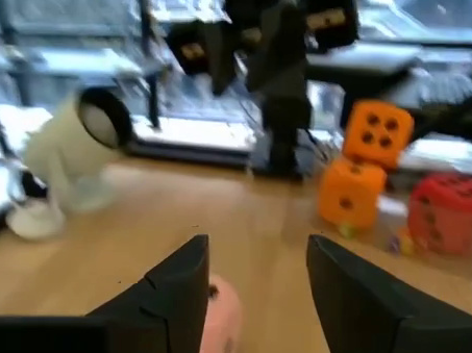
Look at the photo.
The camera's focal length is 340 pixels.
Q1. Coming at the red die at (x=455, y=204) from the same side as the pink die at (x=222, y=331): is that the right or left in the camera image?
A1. Left.

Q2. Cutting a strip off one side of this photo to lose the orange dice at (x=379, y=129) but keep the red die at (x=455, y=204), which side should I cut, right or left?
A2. Left.

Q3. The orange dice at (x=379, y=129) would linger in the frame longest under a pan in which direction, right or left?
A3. Right.

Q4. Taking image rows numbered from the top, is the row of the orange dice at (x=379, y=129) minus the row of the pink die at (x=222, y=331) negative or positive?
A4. Negative.

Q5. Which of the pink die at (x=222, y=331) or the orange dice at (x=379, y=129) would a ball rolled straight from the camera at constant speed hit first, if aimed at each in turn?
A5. The pink die.

